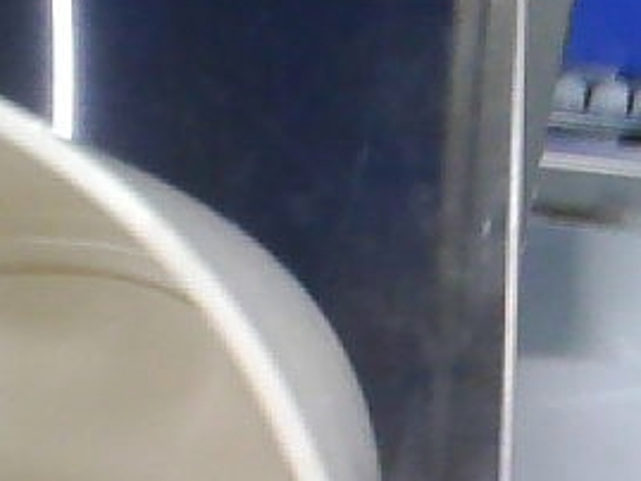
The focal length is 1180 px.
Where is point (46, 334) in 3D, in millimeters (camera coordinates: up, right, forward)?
(-14, -41, 179)

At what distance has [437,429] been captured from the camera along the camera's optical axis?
293mm

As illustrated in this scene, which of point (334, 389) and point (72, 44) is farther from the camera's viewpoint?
point (72, 44)

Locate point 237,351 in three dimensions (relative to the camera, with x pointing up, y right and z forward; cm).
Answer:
(-0.9, -0.7, 9.7)

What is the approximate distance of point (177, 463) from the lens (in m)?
0.176

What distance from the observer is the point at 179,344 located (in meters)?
0.177

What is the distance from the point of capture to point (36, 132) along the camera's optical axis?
0.104 meters

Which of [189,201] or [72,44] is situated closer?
[189,201]

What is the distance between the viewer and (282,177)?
0.316 m

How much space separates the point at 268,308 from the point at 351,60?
9.07 inches

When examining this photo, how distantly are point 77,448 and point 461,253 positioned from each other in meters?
0.151

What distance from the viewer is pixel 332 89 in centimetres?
32.7

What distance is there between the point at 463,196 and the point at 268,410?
22.2 cm

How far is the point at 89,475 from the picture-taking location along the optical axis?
0.176 metres

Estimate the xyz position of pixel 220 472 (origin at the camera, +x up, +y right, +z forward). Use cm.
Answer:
(-3.5, -1.5, 17.4)

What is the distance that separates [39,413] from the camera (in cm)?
17.8

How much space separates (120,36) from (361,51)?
0.067m

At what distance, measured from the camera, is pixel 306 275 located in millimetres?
305

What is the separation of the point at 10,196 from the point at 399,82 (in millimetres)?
189
